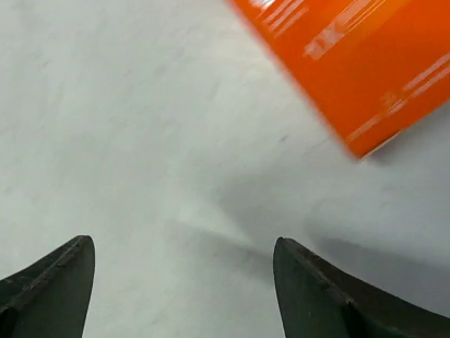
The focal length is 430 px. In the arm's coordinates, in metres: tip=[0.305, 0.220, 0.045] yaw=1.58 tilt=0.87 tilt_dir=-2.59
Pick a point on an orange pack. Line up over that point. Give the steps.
Orange pack: pixel (385, 16)
Going straight down, the gripper lands at: (226, 216)
Error right in the image: about 0.061 m
Error up in the image: about 0.069 m
Image right, in the arm's axes = (cos(yaw), sin(yaw)) = (cos(1.58), sin(1.58)) = (-0.009, 1.000)
Image up, in the arm's axes = (-sin(yaw), cos(yaw)) = (-1.000, -0.009)
Move = error right * image right + error up * image up = 0.061 * (-0.009, 1.000) + 0.069 * (-1.000, -0.009) = (-0.070, 0.060) m
New position = tip + move = (0.305, 0.220) + (-0.070, 0.060) = (0.235, 0.280) m
Length of the move = sqrt((-0.070)^2 + 0.060^2) = 0.092 m
Lined up already (within 0.02 m)? 0.092 >= 0.02, so no
